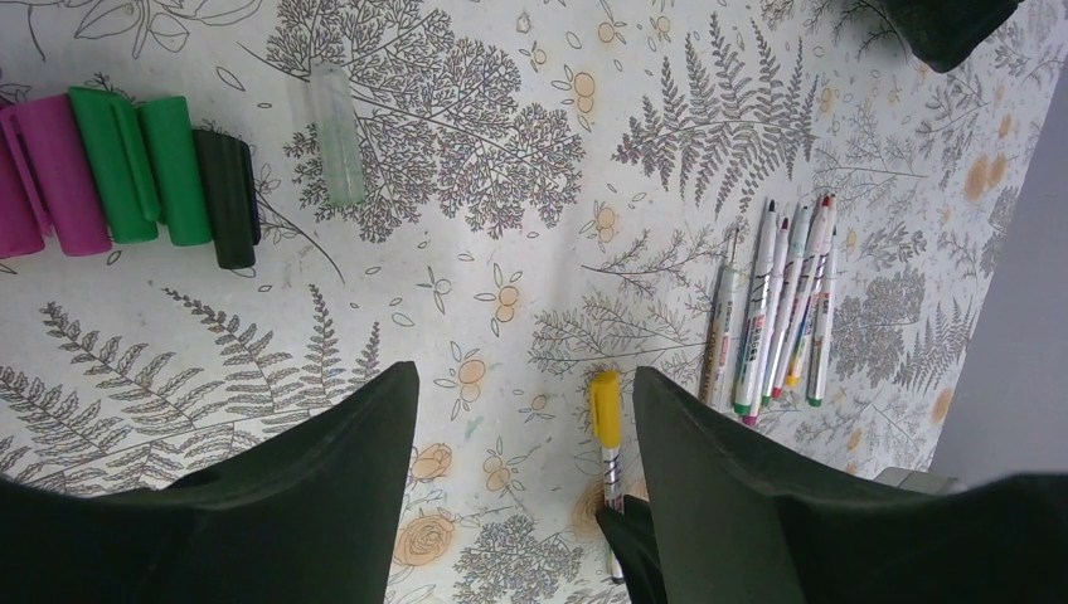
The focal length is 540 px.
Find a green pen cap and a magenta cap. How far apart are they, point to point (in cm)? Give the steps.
Green pen cap: at (105, 116), depth ≈ 14.1 cm
Magenta cap: at (49, 175), depth ≈ 13.9 cm
Offset in the image plane ≈ 2.0 cm
Depth offset = 14.1 - 13.9 = 0.2 cm
Total distance = √(offset in the image plane² + depth offset²) = √(2.0² + 0.2²) = 2.0 cm
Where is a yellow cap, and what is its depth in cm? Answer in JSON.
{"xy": [606, 409], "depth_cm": 28.1}
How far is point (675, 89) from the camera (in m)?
0.258
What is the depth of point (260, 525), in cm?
6.2
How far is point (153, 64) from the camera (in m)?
0.152
